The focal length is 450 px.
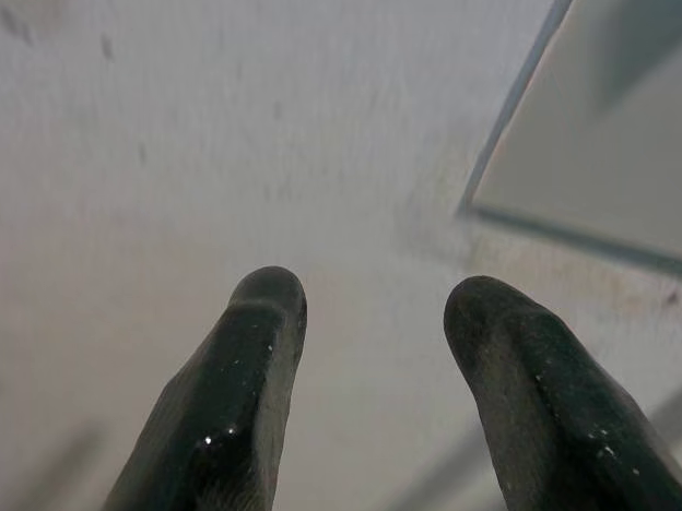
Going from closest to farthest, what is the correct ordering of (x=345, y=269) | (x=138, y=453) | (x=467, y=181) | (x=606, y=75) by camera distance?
(x=138, y=453) → (x=606, y=75) → (x=467, y=181) → (x=345, y=269)

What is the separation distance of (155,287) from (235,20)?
0.104 metres

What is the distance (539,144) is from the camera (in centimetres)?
12.8

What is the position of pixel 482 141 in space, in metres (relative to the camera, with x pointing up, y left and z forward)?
(0.034, -0.042, 0.130)

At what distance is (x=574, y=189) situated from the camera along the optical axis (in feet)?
0.440

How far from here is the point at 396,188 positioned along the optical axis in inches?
5.58

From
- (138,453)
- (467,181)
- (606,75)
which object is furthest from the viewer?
(467,181)

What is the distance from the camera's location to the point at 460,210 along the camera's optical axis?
0.144m

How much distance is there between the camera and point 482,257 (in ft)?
0.504

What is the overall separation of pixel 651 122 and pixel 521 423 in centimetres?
9.8

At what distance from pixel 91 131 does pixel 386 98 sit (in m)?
0.092

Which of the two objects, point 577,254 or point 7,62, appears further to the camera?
point 577,254

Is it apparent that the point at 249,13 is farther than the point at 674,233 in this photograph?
No

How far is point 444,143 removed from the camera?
13.2cm

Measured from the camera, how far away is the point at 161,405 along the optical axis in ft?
0.208

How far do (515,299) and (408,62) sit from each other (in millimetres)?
73

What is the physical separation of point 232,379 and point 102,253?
127 mm

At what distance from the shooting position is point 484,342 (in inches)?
3.23

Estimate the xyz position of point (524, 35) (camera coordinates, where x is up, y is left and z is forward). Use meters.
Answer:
(0.057, -0.047, 0.113)

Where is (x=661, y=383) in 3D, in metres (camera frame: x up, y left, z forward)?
(-0.052, -0.131, 0.178)

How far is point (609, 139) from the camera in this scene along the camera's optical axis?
12.3cm

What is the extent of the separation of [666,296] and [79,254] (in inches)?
8.39

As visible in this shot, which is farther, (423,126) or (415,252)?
(415,252)
